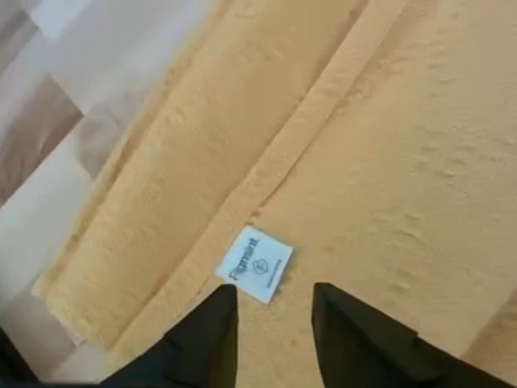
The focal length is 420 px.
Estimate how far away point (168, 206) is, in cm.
21.0
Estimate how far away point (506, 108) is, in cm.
17.5
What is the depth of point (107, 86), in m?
0.223
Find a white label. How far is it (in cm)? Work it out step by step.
Position in the image: (254, 262)
Edges: (228, 249), (282, 277)
Apparent size = sqrt((282 - 228)^2 + (277 - 249)^2) = 61 px
Physical size ≈ 2.9 cm
Distance from the camera = focal length * physical size / apparent size = 420 * 2.9 / 61 = 20.0 cm
